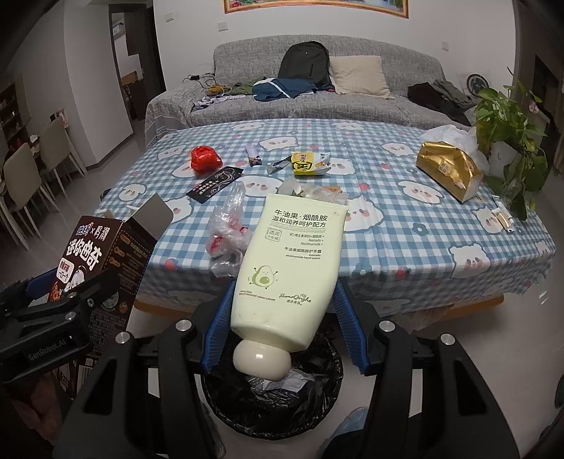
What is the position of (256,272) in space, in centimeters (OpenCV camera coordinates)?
(-1.7, 2.3, 11.6)

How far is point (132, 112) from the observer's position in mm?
2936

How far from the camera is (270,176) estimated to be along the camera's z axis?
43.4 cm

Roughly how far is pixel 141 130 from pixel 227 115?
276.1cm

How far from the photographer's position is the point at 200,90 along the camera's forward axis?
1.210 metres

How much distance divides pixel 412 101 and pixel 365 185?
1422 millimetres

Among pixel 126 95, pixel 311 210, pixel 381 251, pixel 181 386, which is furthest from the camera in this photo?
pixel 126 95

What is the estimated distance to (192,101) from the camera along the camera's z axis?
1.108 m

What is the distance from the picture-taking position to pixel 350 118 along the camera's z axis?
40.61 inches

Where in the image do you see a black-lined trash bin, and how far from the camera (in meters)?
[275, 399], 0.489 meters

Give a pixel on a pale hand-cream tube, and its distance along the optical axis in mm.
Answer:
(288, 260), 122 mm

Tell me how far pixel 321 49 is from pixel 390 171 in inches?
55.35

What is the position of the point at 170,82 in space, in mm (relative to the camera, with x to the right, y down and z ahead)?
(-1140, -1434, 1516)

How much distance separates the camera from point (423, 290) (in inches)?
12.01

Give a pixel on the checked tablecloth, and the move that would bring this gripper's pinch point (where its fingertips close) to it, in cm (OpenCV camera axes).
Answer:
[388,197], offset (18.8, -9.7, 24.6)

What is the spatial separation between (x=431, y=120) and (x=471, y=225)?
1.017 m

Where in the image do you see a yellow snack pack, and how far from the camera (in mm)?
[308, 162], 442 mm

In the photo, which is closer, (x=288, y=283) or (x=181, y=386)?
(x=181, y=386)

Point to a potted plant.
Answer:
[507, 141]

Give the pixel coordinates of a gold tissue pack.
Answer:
(448,169)

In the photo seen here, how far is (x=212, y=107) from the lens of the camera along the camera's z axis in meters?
1.089

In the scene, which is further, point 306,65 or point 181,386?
point 306,65

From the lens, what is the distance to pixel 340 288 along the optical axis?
0.108m
